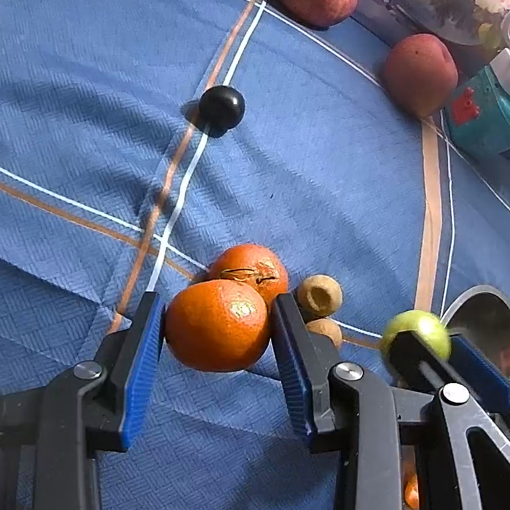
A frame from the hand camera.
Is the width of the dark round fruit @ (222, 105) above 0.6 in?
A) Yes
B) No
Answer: A
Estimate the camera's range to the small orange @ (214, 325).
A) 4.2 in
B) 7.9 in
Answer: A
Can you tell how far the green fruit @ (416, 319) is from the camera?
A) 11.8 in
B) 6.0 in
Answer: B
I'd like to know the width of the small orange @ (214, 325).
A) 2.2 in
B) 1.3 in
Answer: B
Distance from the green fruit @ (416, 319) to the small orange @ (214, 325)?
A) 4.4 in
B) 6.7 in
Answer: A
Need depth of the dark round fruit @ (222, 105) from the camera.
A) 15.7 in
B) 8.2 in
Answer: B
